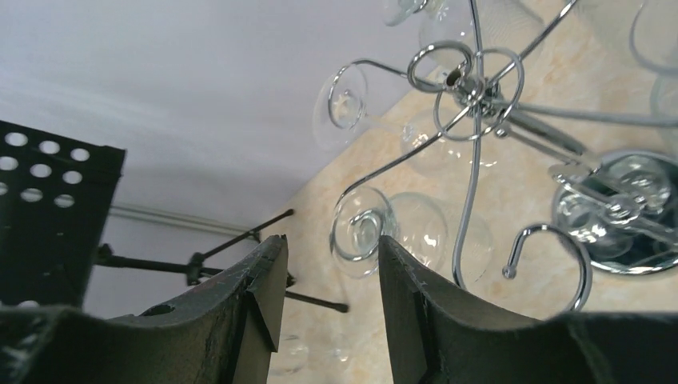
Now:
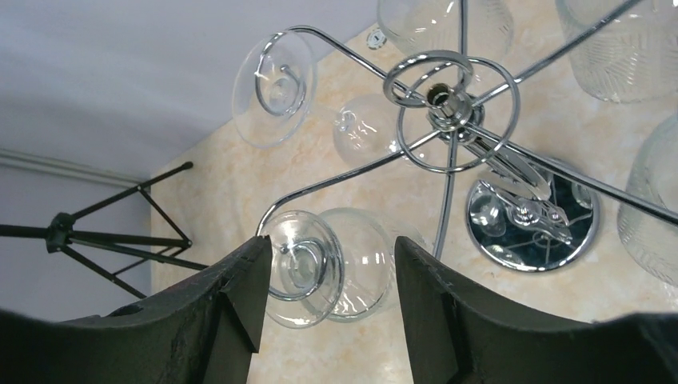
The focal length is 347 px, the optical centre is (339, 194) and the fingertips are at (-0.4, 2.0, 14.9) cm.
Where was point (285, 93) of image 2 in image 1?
[349, 110]
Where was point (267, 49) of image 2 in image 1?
[335, 81]
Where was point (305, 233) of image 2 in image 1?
[369, 205]
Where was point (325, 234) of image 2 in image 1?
[383, 204]
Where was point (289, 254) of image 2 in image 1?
[357, 224]
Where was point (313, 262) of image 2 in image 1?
[372, 226]
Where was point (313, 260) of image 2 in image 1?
[373, 224]
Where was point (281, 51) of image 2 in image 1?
[344, 81]
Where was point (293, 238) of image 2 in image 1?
[360, 211]
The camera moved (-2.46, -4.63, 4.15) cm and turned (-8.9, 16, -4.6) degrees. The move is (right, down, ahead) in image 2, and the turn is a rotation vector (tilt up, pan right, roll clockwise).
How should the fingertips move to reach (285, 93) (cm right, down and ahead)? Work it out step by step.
In image 1: (349, 110)
Lens distortion: small
With the camera's turn undone = (349, 110) rotated by (8.9, -16, 4.6) degrees = (258, 44)
Disparity in y = 44 - 93 = -49 px
Pixels from centre = 44 - 194 = -150 px
Depth = (focal length * move down - pixels from centre * move ahead) / disparity = (347 * (-4.63) - (-150) * 4.15) / (-49) = (-1606.61 - (-622.5)) / (-49) = -984.11 / (-49) = 20.1 cm
Right of the camera = (x - centre x) * depth / focal length = (285 - 339) * 20.1 / 347 = -3.1 cm
Down from the camera = (y - centre y) * depth / focal length = (93 - 194) * 20.1 / 347 = -5.9 cm
From the fingertips = (right, down, depth) - fingertips = (-3.1, -5.9, 20.1) - (-0.4, 2.0, 14.9) = (-2.7, -7.9, 5.2) cm
Between the fingers? no
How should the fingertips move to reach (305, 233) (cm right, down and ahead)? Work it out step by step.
In image 1: (369, 205)
Lens distortion: small
With the camera's turn undone = (369, 205) rotated by (8.9, -16, 4.6) degrees = (272, 149)
Disparity in y = 149 - 233 = -84 px
Pixels from centre = 149 - 194 = -45 px
Depth = (focal length * move down - pixels from centre * move ahead) / disparity = (347 * (-4.63) - (-45) * 4.15) / (-84) = (-1606.61 - (-186.75)) / (-84) = -1419.86 / (-84) = 16.9 cm
Right of the camera = (x - centre x) * depth / focal length = (305 - 339) * 16.9 / 347 = -1.7 cm
Down from the camera = (y - centre y) * depth / focal length = (233 - 194) * 16.9 / 347 = 1.9 cm
From the fingertips = (right, down, depth) - fingertips = (-1.7, 1.9, 16.9) - (-0.4, 2.0, 14.9) = (-1.3, -0.1, 2.0) cm
Between the fingers? maybe
